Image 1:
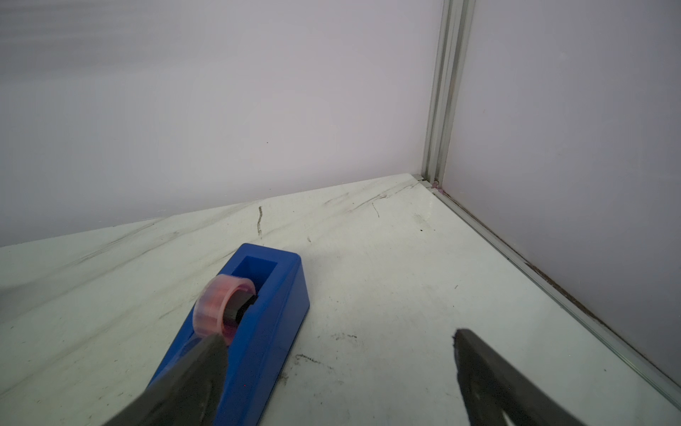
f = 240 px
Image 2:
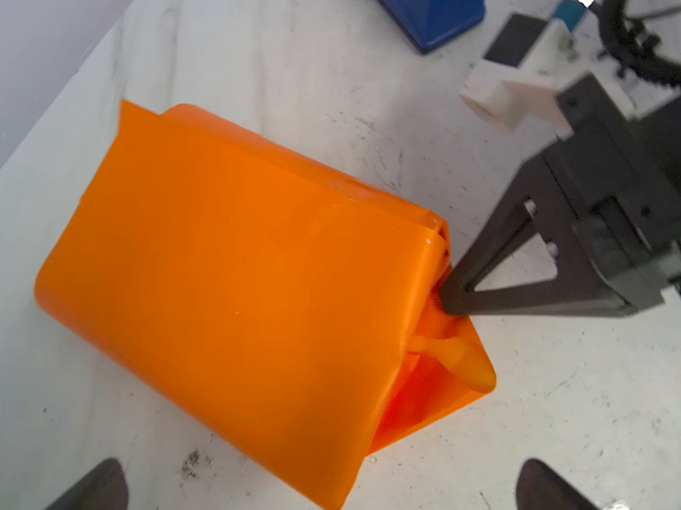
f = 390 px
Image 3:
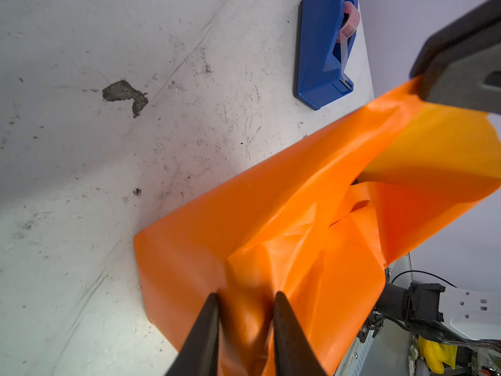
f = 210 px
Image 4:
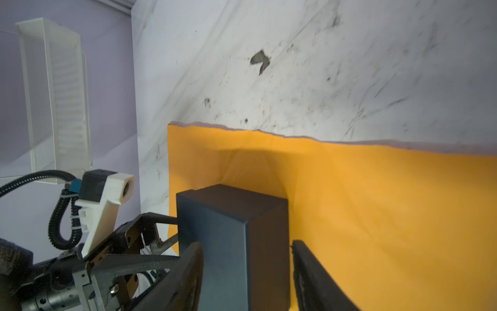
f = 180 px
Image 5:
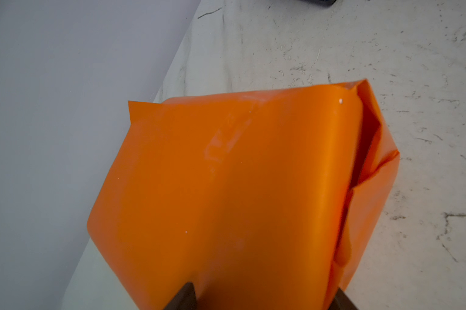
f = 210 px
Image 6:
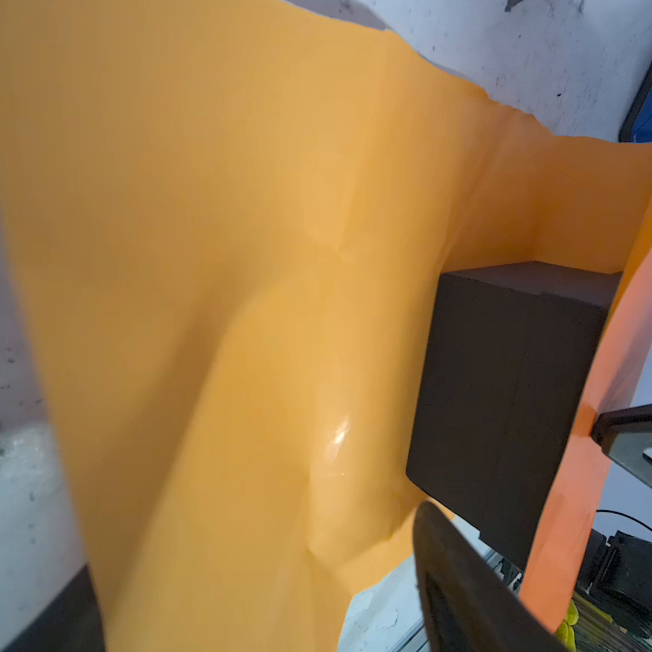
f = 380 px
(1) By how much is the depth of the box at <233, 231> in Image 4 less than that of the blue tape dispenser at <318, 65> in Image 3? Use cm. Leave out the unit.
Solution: 13.0
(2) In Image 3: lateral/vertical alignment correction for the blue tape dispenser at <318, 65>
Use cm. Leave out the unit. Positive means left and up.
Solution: [-10.4, 9.5]
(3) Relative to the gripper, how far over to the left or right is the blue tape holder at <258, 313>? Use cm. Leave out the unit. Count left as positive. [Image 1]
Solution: 5.0
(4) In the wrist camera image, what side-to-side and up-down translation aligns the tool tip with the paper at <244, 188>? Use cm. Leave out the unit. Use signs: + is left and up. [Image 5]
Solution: [0.7, 4.1]
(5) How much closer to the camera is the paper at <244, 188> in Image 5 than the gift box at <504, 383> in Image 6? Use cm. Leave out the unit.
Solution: 9.3
